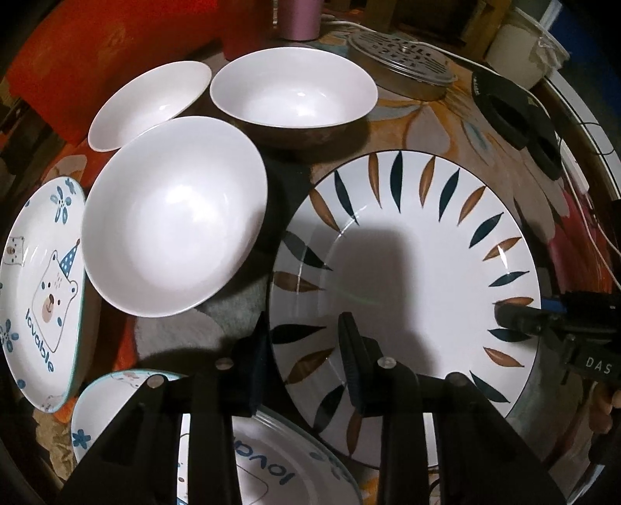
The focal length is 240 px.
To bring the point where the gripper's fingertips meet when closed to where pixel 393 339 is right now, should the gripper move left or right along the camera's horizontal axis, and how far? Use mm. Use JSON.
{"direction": "right", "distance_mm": 50}

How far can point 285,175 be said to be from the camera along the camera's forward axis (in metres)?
0.159

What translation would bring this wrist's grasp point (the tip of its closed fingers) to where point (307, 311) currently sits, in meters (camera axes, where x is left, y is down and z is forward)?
(0.001, -0.008, -0.009)

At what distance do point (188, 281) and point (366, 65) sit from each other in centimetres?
26.7

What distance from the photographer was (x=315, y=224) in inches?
5.03

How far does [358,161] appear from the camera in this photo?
0.132 m

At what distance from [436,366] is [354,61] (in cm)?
30.6

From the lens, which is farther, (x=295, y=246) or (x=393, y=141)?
(x=393, y=141)

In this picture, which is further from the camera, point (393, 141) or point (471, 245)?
point (393, 141)

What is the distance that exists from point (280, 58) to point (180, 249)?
166 mm

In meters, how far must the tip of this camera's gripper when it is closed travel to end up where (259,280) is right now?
0.037

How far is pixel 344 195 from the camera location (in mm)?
136

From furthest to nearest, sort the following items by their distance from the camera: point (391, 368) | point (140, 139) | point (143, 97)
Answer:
point (143, 97) > point (140, 139) > point (391, 368)

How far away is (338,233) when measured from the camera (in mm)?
140

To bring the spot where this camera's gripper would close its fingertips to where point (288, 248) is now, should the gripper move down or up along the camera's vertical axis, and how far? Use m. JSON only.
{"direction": "up", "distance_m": 0.040}

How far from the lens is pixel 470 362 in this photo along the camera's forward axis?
127 millimetres

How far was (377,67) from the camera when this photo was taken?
0.184 metres

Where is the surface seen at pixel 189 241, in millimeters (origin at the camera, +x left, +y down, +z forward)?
(69, -10, 125)

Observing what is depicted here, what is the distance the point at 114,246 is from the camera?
102mm

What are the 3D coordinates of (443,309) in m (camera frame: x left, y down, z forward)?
(-0.088, 0.033, 0.138)

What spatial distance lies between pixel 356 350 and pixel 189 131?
13.8 centimetres

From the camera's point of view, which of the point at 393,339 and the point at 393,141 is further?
the point at 393,141

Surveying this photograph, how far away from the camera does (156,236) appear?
122 millimetres

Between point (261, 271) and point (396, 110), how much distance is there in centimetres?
20.2

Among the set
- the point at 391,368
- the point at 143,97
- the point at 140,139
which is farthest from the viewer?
the point at 143,97

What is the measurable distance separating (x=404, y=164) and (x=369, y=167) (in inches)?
1.08

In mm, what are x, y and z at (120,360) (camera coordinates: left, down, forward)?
(126, 68, 112)
